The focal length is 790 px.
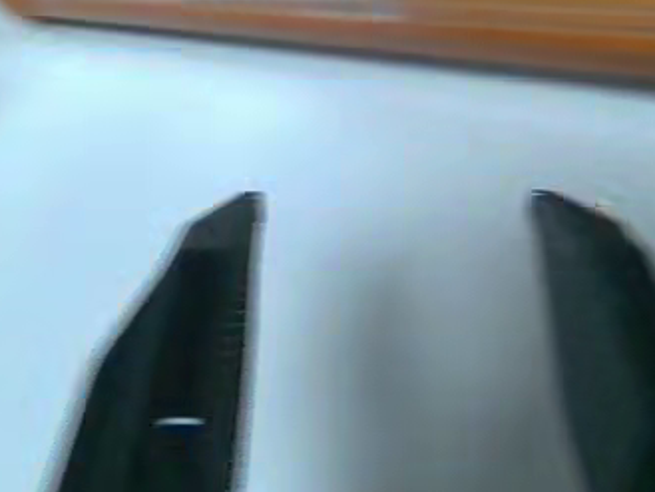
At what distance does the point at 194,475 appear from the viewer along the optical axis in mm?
75

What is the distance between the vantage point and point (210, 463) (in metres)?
0.08

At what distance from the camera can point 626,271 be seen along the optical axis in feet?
0.29

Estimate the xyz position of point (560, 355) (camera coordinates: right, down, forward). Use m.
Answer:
(0.031, 0.014, 0.104)

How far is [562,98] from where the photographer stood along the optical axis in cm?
18.7

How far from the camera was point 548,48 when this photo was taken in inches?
7.23

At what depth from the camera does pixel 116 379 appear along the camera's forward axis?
3.01 inches

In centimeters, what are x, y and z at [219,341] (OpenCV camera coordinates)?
(-1.1, 1.0, 8.2)

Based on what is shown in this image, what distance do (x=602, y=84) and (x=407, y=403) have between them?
8.8cm

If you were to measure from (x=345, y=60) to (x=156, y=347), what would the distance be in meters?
0.17

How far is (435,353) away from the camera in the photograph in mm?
178

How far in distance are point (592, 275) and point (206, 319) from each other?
1.70 inches

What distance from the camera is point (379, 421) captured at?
17.7 cm

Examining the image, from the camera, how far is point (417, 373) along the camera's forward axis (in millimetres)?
178

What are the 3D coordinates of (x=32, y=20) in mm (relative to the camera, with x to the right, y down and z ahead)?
(-144, -110, 374)
